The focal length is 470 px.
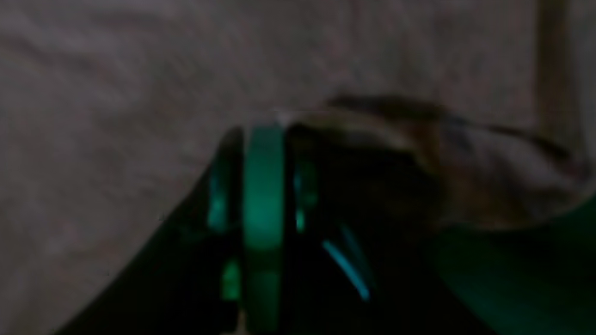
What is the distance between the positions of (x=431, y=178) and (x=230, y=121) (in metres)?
0.061

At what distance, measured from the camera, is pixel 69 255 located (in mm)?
200

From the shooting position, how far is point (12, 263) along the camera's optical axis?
22.2cm

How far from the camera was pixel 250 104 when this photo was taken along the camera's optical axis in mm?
139

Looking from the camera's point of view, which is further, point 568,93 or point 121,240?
point 121,240

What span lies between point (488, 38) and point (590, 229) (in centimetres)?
5.0

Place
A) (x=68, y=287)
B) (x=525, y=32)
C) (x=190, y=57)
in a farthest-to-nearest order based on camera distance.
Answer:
(x=68, y=287) > (x=190, y=57) > (x=525, y=32)

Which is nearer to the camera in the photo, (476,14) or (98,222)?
(476,14)

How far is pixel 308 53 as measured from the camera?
12.7 cm

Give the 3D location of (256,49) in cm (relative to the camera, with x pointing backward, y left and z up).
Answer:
(-13.3, 1.2, 3.3)

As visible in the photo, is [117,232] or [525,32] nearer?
[525,32]

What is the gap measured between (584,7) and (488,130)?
0.100 feet

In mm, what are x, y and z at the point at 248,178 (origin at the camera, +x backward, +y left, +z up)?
(-90, 10, -2)

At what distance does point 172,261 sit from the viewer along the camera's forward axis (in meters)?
0.074

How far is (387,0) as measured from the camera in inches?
4.53

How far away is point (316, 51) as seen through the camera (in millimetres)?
126

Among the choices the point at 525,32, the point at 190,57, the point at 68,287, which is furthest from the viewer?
the point at 68,287

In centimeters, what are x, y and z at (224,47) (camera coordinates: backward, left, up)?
(-13.7, 2.2, 3.4)

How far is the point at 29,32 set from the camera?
168 millimetres

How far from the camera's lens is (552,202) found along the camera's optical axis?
4.44 inches

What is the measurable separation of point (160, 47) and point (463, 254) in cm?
10.7

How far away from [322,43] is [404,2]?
0.022 meters

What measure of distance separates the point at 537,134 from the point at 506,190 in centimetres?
1.5
